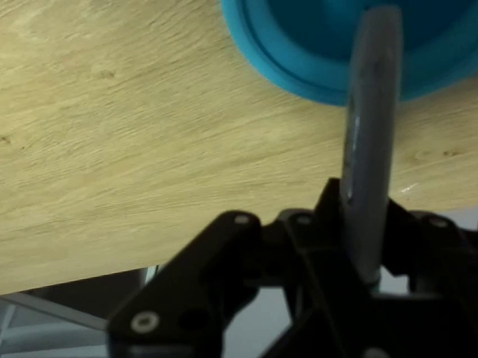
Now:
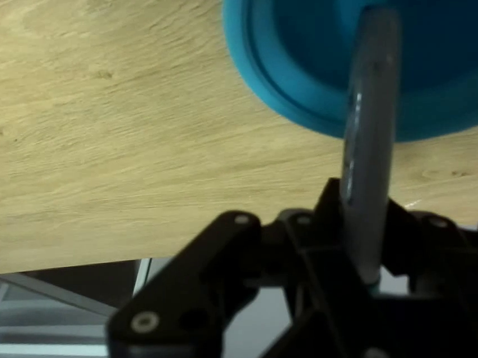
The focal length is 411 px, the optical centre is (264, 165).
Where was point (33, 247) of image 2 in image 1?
[39, 262]
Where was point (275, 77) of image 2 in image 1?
[269, 47]
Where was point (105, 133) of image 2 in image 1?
[109, 135]
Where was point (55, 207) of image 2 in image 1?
[61, 216]
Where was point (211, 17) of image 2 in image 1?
[206, 10]
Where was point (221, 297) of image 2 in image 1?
on the gripper
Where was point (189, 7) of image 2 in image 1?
[185, 2]
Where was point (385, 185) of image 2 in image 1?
on the gripper
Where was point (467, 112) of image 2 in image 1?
[446, 70]
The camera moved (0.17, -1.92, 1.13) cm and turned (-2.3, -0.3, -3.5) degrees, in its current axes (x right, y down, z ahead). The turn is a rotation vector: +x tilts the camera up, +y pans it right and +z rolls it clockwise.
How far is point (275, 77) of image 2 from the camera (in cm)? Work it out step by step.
Same point in image 1: (269, 47)
Lens distortion: small
With the camera's turn undone = (269, 47) rotated by (2.3, 0.3, 3.5) degrees = (279, 30)
Shift in y = 30 - 77 = -47 px
Pixels from centre = 30 - 165 = -135 px
Depth = (focal length * move down - pixels from centre * move ahead) / shift = (411 * (-1.92) - (-135) * 1.13) / (-47) = (-789.12 - (-152.55)) / (-47) = -636.57 / (-47) = 13.5 cm
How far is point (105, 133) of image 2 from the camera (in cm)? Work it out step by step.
Same point in image 1: (109, 135)
Lens distortion: small
With the camera's turn undone = (109, 135) rotated by (2.3, 0.3, 3.5) degrees = (113, 109)
Shift in y = 109 - 133 = -24 px
Pixels from centre = 109 - 165 = -56 px
Depth = (focal length * move down - pixels from centre * move ahead) / shift = (411 * (-1.92) - (-56) * 1.13) / (-24) = (-789.12 - (-63.28)) / (-24) = -725.84 / (-24) = 30.2 cm
